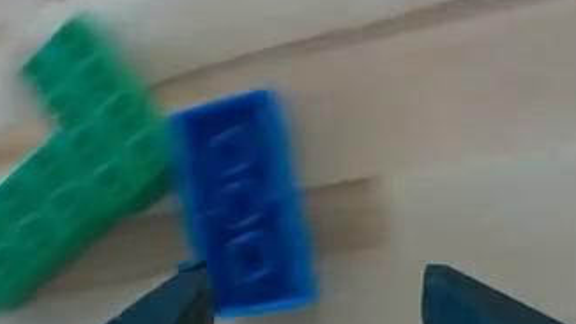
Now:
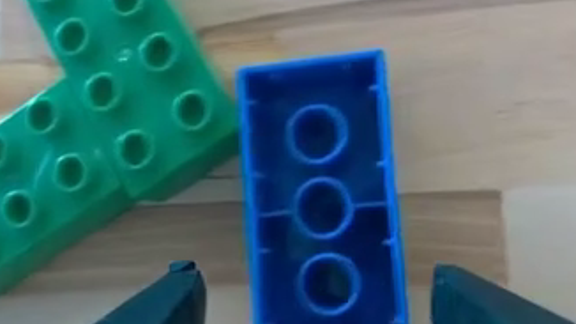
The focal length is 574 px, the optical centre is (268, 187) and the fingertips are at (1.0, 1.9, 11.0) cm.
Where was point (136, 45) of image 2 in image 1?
[102, 104]
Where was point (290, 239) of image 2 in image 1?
[222, 229]
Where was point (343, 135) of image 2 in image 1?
[251, 151]
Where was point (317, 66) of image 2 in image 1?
[226, 105]
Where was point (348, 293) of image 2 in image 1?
[266, 260]
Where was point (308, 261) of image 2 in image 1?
[235, 243]
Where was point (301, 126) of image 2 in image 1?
[221, 148]
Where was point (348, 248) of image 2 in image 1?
[262, 231]
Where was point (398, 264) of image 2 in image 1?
[303, 238]
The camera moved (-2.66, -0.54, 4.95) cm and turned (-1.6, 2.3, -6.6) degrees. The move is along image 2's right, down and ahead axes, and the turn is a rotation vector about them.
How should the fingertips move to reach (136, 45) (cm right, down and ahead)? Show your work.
Match in image 1: (102, 104)
Lens distortion: small
Corrected for the turn = (102, 104) rotated by (1.6, -2.3, 6.6) degrees = (88, 66)
Parallax in x = 88 - 136 = -48 px
Pixels from centre = 88 - 268 = -180 px
Depth = (focal length · move right - pixels from centre · move ahead) / parallax = (574 · (-2.66) - (-180) · 4.95) / (-48) = (-1526.84 - (-891)) / (-48) = -635.84 / (-48) = 13.2 cm
Right of the camera = (x - centre x) · depth / focal length = (136 - 268) · 13.2 / 574 = -3.0 cm
Down from the camera = (y - centre y) · depth / focal length = (45 - 187) · 13.2 / 574 = -3.3 cm
From the fingertips = (right, down, depth) - fingertips = (-3.0, -3.3, 13.2) - (1.0, 1.9, 11.0) = (-4.0, -5.2, 2.2) cm
Would the fingertips close on that exact spot? no
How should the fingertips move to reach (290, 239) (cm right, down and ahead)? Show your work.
Match in image 1: (222, 229)
Lens distortion: small
Corrected for the turn = (222, 229) rotated by (1.6, -2.3, 6.6) degrees = (195, 206)
Parallax in x = 195 - 290 = -95 px
Pixels from centre = 195 - 268 = -73 px
Depth = (focal length · move right - pixels from centre · move ahead) / parallax = (574 · (-2.66) - (-73) · 4.95) / (-95) = (-1526.84 - (-361.35)) / (-95) = -1165.49 / (-95) = 12.3 cm
Right of the camera = (x - centre x) · depth / focal length = (290 - 268) · 12.3 / 574 = 0.5 cm
Down from the camera = (y - centre y) · depth / focal length = (239 - 187) · 12.3 / 574 = 1.1 cm
From the fingertips = (right, down, depth) - fingertips = (0.5, 1.1, 12.3) - (1.0, 1.9, 11.0) = (-0.5, -0.8, 1.3) cm
Would the fingertips close on that exact spot? no
